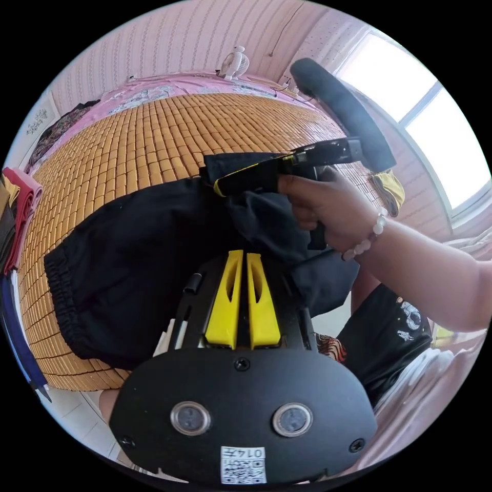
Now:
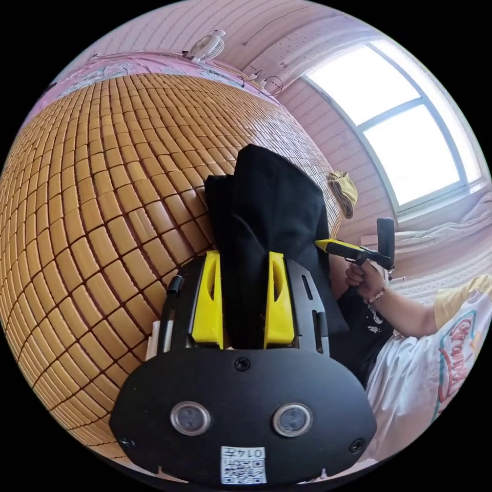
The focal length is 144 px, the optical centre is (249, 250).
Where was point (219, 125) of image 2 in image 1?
[245, 130]
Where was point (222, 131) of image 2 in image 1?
[247, 134]
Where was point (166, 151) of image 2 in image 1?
[199, 150]
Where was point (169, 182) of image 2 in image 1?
[198, 168]
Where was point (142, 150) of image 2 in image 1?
[182, 150]
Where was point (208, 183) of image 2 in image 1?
moved
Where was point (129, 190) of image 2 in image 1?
[171, 173]
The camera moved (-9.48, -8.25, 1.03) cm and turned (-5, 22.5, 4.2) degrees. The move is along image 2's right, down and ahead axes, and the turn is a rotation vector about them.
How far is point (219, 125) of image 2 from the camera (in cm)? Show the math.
Same point in image 1: (245, 130)
Lens distortion: too large to triangulate
Depth by eye ≈ 28.1 cm
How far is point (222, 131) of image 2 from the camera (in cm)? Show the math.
Same point in image 1: (247, 134)
Lens distortion: too large to triangulate
Depth by eye ≈ 28.0 cm
